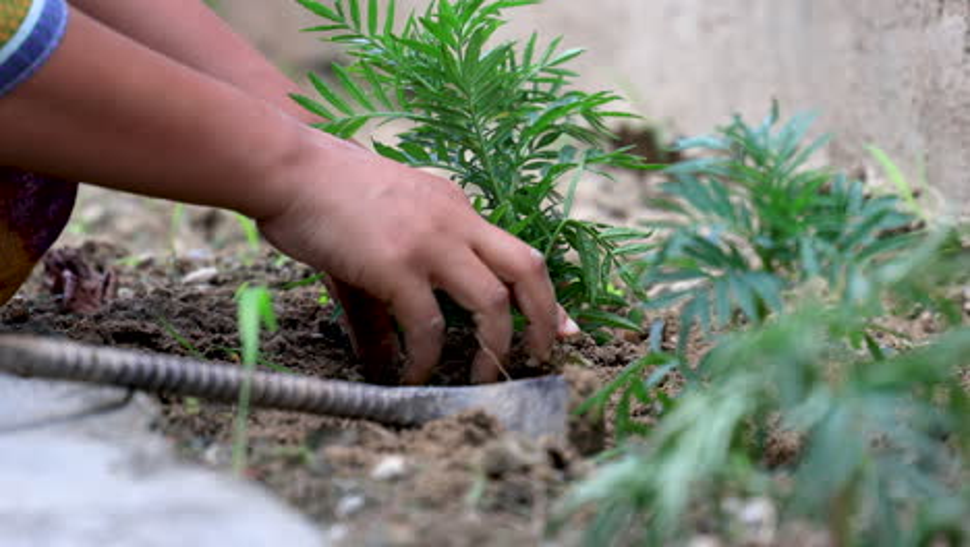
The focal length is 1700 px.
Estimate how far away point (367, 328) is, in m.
0.937
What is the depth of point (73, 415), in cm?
80.4
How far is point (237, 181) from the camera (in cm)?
84.5
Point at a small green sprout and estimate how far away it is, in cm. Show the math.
Pixel: (249, 338)
Opposite edges: (237, 473), (258, 286)
Size in the image = √((258 − 237)² + (473 − 286)²) = 188 px
Real size ≈ 8.5 cm
Depth = focal length × real size / size in the image = 1700 × 8.5 / 188 = 76.9 cm
